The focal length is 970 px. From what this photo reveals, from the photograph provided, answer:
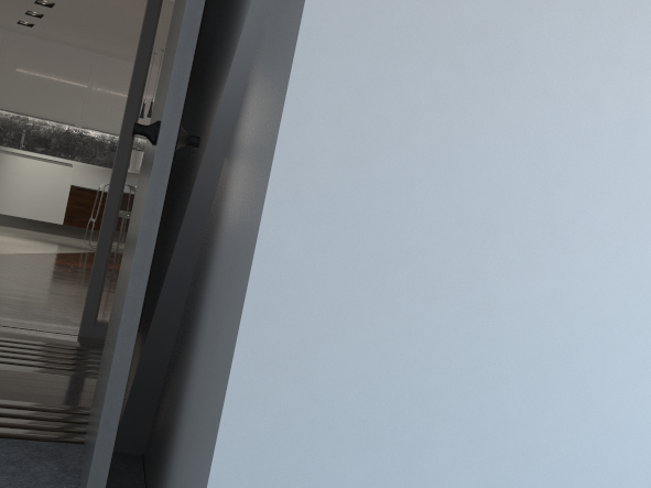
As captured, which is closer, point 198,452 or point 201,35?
point 198,452

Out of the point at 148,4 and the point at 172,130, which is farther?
the point at 148,4

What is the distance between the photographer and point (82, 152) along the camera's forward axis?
13.7 m

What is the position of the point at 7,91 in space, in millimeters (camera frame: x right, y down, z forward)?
(-4139, -1994, 13001)

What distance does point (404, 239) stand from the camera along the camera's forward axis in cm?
175

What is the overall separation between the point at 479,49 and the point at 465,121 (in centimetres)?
14

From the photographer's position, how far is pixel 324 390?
1.73 meters

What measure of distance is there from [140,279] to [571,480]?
3.40 feet

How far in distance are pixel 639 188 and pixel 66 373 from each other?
299cm

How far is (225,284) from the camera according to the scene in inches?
78.3

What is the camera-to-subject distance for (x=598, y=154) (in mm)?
1824

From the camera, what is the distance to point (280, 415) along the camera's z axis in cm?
171

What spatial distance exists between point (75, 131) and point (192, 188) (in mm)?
11645

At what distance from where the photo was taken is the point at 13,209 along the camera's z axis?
12.8m

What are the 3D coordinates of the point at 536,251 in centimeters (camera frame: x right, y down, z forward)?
(40, 1, 181)

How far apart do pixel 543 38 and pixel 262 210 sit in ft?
2.04

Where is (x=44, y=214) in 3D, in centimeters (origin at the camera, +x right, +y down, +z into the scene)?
(-364, -40, 1298)

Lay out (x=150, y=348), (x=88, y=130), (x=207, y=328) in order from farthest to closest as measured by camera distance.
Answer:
(x=88, y=130) → (x=150, y=348) → (x=207, y=328)

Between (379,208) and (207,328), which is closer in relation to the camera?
(379,208)

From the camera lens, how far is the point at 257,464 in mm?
1711

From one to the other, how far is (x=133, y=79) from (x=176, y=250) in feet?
9.15

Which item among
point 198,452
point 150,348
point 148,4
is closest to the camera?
point 198,452

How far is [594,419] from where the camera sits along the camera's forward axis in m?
1.86
